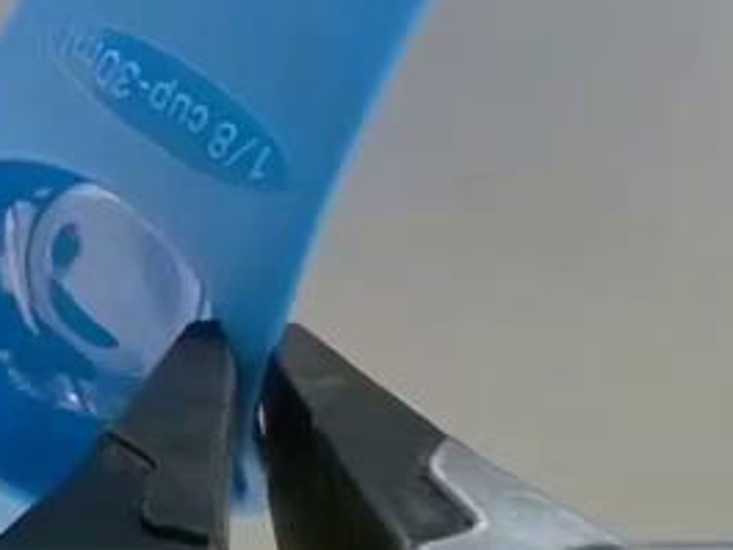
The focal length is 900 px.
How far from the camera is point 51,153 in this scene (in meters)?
0.09

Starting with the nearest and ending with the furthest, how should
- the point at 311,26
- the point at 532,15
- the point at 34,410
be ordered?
the point at 311,26 → the point at 34,410 → the point at 532,15

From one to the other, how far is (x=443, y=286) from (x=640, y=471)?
0.182 ft

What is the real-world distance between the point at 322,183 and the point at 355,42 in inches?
0.53

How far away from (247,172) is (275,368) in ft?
0.07

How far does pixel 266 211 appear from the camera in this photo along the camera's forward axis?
0.286 ft

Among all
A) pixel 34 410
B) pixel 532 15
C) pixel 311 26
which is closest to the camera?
pixel 311 26

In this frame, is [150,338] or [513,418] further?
[513,418]

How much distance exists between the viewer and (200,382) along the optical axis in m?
0.09

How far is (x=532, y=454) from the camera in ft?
0.67

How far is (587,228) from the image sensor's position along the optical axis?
19.0 centimetres

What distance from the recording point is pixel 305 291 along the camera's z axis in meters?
0.20

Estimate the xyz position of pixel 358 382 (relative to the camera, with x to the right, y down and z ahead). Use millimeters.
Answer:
(-1, 10, 89)

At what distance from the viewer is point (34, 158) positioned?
0.287 feet

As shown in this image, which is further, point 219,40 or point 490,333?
point 490,333

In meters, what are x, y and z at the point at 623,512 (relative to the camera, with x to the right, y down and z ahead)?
(0.052, 0.049, 0.205)

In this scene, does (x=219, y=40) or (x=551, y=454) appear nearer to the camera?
(x=219, y=40)

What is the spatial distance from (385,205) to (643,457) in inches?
2.91

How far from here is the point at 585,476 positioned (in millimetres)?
204

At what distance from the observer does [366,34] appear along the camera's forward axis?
8.3cm

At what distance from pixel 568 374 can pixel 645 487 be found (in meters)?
0.03

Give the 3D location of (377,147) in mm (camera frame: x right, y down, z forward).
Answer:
(2, -26, 187)

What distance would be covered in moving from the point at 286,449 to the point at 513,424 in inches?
4.69
